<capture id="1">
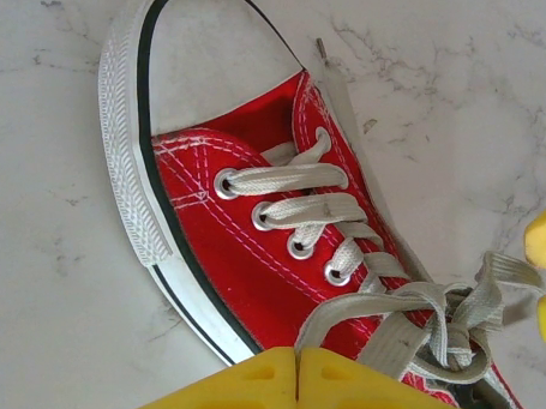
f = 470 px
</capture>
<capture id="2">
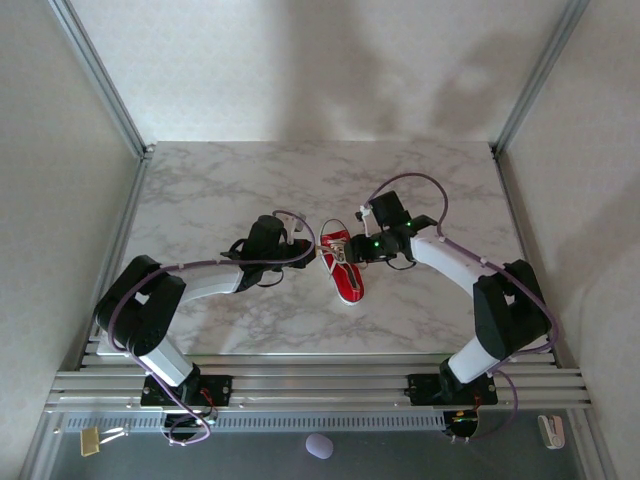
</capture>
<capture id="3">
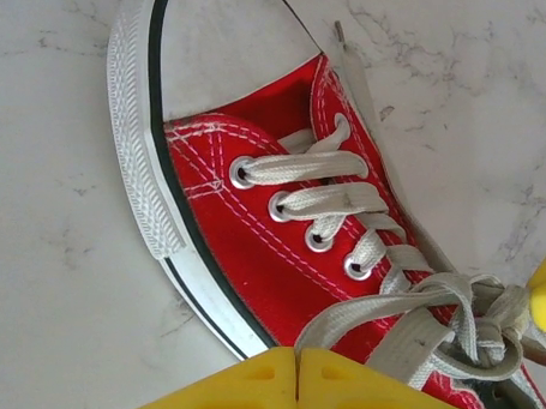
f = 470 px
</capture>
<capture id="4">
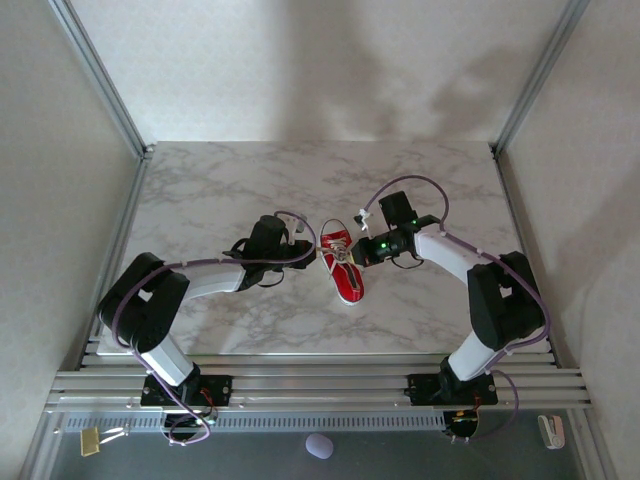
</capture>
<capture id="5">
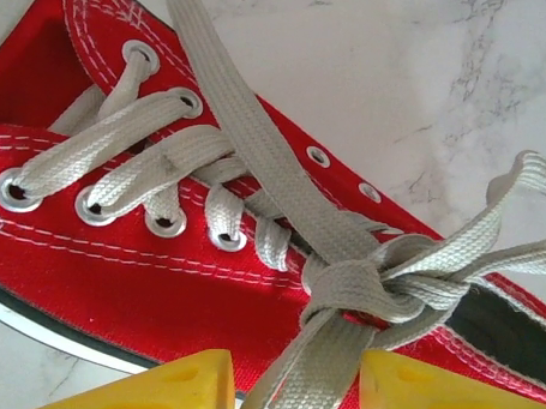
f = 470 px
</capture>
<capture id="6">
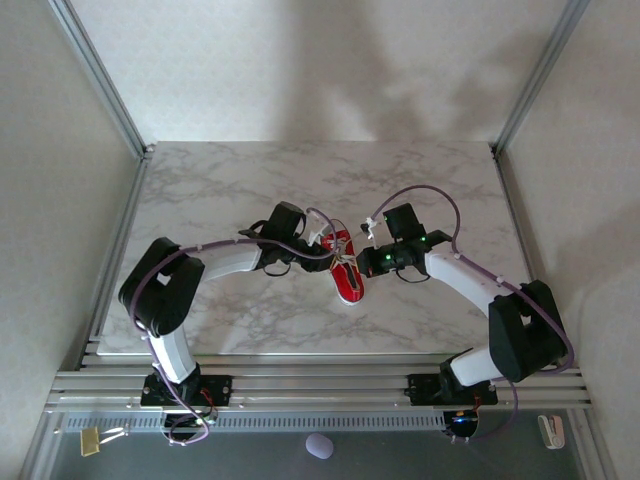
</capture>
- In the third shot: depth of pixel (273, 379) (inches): 3.0
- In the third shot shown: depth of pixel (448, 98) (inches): 11.0
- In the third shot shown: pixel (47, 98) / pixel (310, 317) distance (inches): 4.3
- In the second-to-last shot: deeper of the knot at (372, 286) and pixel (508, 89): pixel (508, 89)
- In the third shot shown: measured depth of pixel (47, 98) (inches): 6.1
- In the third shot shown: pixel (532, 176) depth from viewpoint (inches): 12.2
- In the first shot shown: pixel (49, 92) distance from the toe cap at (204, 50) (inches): 2.3
